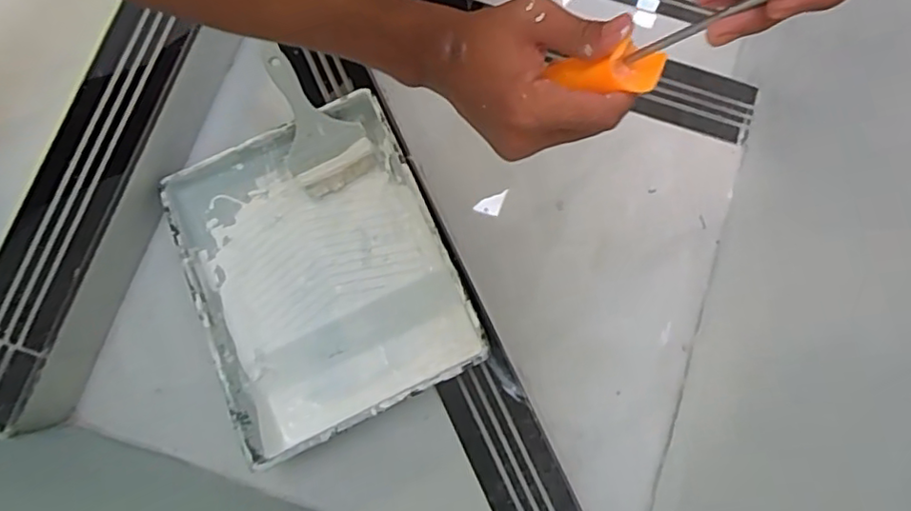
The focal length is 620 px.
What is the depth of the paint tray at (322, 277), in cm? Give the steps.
Edge pixels: (250, 139), (376, 415)
Real size parallel to the image plane ≈ 36.4 cm
Size in the image = sqrt((376 - 250)^2 + (415 - 139)^2) = 303 px
Depth = focal length * real size / size in the image = 620 * 36.4 / 303 = 74.5 cm
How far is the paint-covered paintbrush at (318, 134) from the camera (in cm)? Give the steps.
Edge pixels: (270, 48), (366, 173)
Real size parallel to the image plane ≈ 19.2 cm
Size in the image = sqrt((366 - 270)^2 + (173 - 48)^2) = 158 px
Depth = focal length * real size / size in the image = 620 * 19.2 / 158 = 75.3 cm
